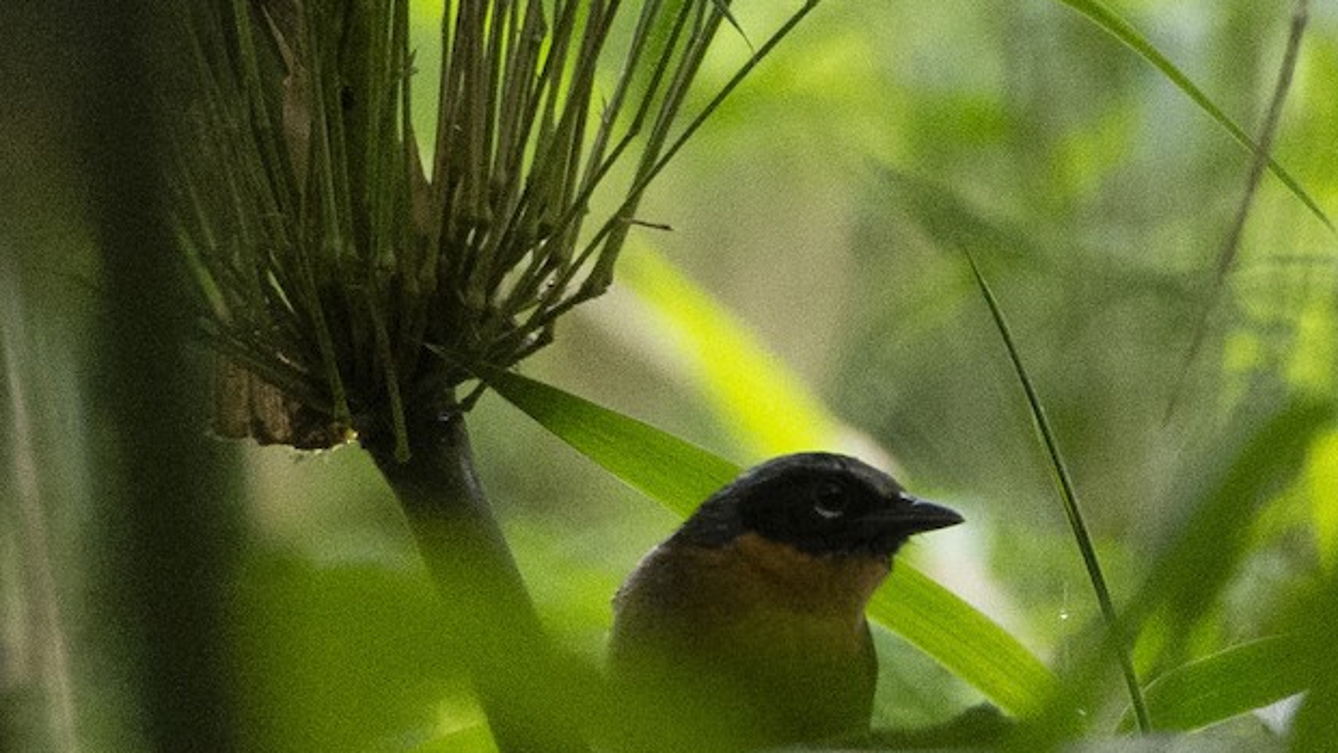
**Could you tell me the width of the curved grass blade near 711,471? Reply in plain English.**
The real width of the curved grass blade near 711,471 is roughly 1.3 centimeters.

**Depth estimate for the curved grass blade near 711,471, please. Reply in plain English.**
Seen from the camera, the curved grass blade near 711,471 lies at a depth of 67.1 centimeters.

